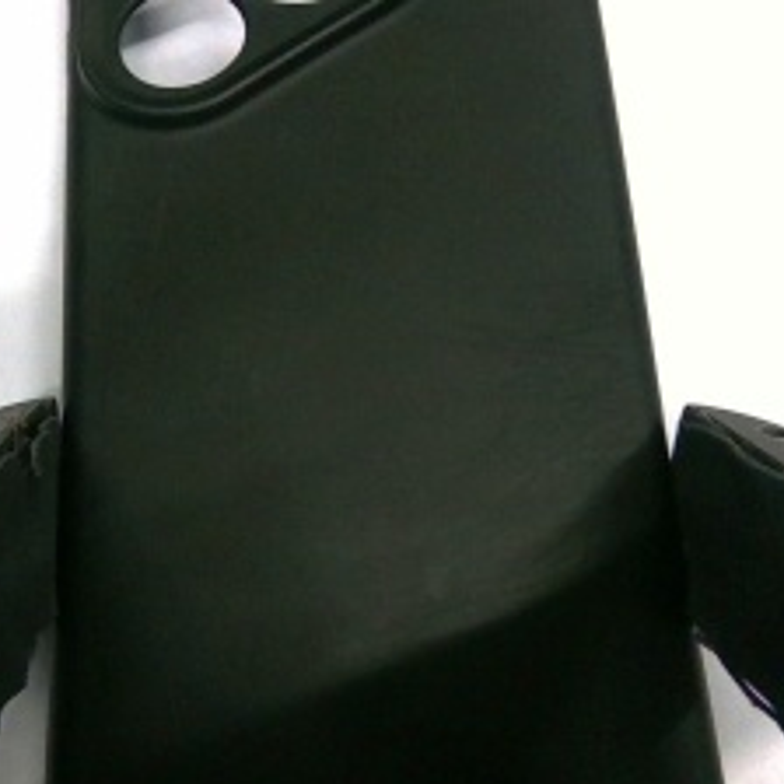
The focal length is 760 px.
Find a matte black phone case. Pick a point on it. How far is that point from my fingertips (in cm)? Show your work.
Where the fingertips would meet: at (359, 471), depth ≈ 11.4 cm
Matte black phone case: at (379, 652), depth ≈ 9.7 cm
Ahead = object depth - fingertip depth = 9.7 - 11.4 = -1.7 cm
Right of the fingertips ≈ 0.1 cm
Down from the fingertips ≈ 2.2 cm
Total distance = √(ahead² + right² + down²) = √((-1.7)² + 0.1² + 2.2²) = 2.8 cm
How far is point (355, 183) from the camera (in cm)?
12.0
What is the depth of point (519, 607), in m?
0.097
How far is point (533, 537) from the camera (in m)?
0.099
